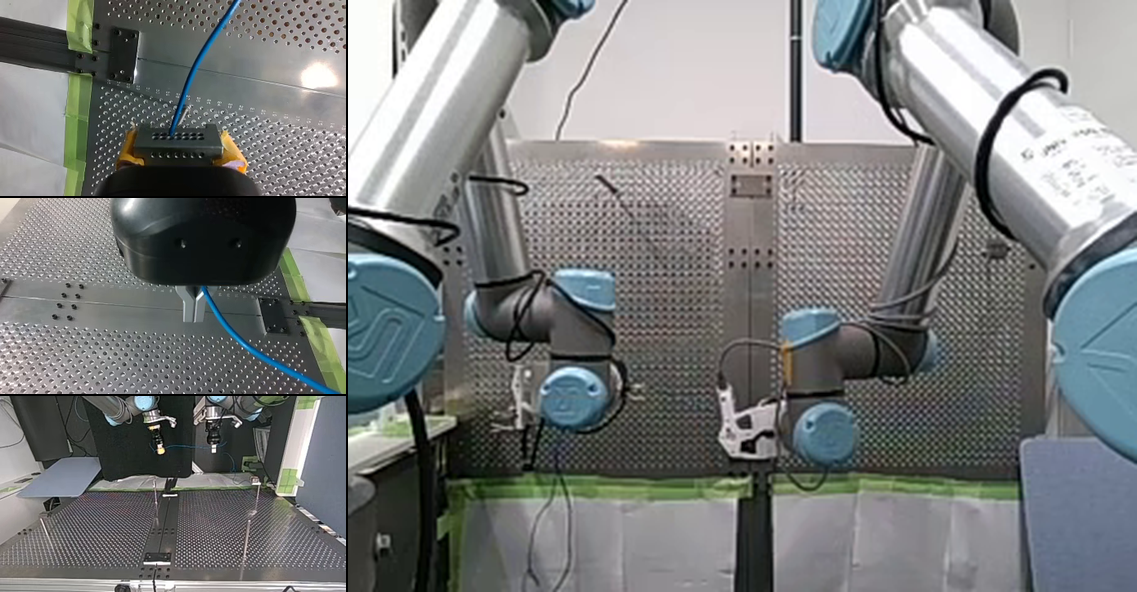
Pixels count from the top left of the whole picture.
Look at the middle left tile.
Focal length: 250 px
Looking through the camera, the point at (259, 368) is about 48.2 cm away.
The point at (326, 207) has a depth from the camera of 96.9 cm.
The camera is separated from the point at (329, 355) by 51.1 cm.
